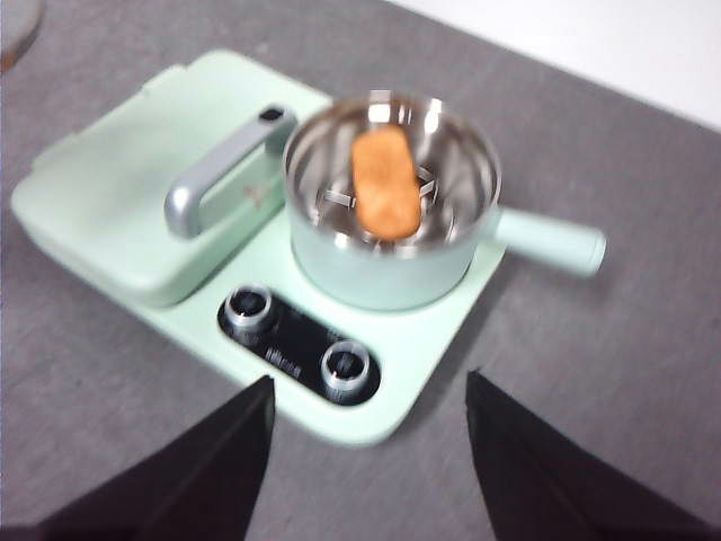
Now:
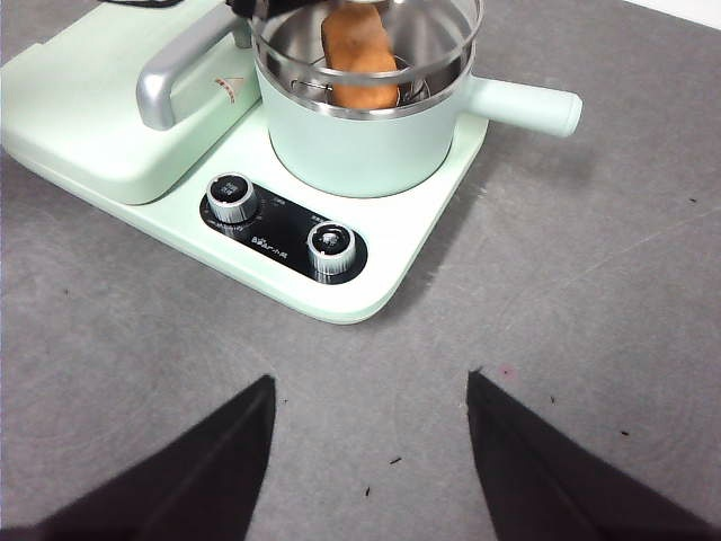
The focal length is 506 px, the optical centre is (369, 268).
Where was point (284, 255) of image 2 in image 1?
[298, 370]
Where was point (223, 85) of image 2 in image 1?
[250, 193]
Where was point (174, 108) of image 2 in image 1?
[200, 218]
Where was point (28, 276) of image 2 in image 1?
[43, 364]
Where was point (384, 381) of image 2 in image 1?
[389, 507]
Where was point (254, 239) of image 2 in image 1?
[269, 350]
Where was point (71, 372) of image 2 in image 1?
[77, 473]
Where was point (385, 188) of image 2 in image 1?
[404, 304]
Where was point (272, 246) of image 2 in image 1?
[286, 359]
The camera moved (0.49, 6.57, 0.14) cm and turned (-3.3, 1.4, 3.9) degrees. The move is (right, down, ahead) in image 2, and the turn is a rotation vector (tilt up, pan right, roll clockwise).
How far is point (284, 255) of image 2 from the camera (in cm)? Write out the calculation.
Match in image 1: (298, 370)
Lens distortion: small
With the camera's turn undone = (298, 370) rotated by (3.3, -1.4, -3.9) degrees = (292, 345)
Disparity in y = 345 - 255 = 90 px
Pixels from centre = 345 - 268 = 77 px
Depth = (focal length * move down - pixels from centre * move ahead) / disparity = (506 * 6.57 - 77 * 0.14) / 90 = (3324.42 - 10.78) / 90 = 3313.64 / 90 = 36.8 cm
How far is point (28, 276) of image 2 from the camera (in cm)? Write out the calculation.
Match in image 1: (43, 364)
Lens distortion: small
With the camera's turn undone = (43, 364) rotated by (3.3, -1.4, -3.9) degrees = (35, 358)
Disparity in y = 358 - 276 = 82 px
Pixels from centre = 358 - 268 = 90 px
Depth = (focal length * move down - pixels from centre * move ahead) / disparity = (506 * 6.57 - 90 * 0.14) / 82 = (3324.42 - 12.6) / 82 = 3311.82 / 82 = 40.4 cm
